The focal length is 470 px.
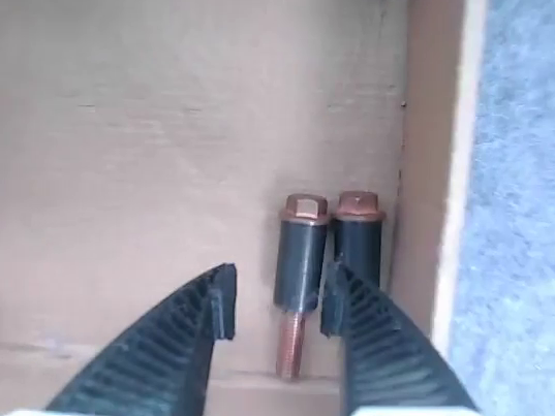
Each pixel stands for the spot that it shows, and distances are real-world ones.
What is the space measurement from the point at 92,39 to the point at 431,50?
0.14m

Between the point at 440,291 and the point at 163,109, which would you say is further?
the point at 163,109

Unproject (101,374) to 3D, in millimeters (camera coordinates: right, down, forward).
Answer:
(-32, 30, 87)

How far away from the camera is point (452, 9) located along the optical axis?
12.4cm

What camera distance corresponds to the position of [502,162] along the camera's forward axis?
0.607 ft

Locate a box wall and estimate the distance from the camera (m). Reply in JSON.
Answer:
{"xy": [425, 155], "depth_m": 0.146}

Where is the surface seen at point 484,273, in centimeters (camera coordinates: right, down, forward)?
(8.4, 2.6, 19.1)

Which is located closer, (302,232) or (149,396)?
(149,396)

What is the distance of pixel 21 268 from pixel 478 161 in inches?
7.91

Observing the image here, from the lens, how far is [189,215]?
0.673 feet

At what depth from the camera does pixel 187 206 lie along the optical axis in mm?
205

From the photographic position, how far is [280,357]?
20.0cm

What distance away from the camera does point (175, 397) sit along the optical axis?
8.3cm

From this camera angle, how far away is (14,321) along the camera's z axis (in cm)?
21.4

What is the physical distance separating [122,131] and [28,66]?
0.05 meters

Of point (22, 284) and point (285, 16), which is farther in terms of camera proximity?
point (22, 284)

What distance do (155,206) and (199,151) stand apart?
32 millimetres

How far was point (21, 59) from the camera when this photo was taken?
0.20m
